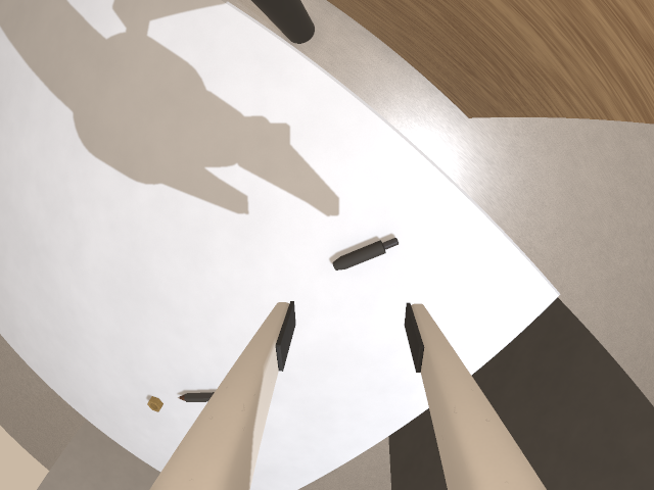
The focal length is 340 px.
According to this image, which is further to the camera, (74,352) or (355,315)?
(74,352)

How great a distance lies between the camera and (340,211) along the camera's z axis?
23.5cm

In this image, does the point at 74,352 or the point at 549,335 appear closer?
the point at 74,352

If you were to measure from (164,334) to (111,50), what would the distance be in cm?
25.4

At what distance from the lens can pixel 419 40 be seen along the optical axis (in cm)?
65.2

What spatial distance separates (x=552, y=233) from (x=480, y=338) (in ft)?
3.35

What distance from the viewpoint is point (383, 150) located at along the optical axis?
0.22 meters

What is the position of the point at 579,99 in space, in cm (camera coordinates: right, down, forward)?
(33.3, -19.8, 33.9)

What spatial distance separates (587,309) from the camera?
3.639 ft

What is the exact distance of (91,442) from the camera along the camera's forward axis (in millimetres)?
1030

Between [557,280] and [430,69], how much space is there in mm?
896

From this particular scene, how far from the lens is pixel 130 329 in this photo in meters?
0.30

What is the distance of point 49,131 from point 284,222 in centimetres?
24.9

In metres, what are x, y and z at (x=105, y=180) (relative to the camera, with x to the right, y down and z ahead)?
(-0.189, -0.054, 0.246)

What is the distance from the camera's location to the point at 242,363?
0.10m

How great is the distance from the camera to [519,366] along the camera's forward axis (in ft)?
2.01

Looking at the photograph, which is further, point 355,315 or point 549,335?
point 549,335
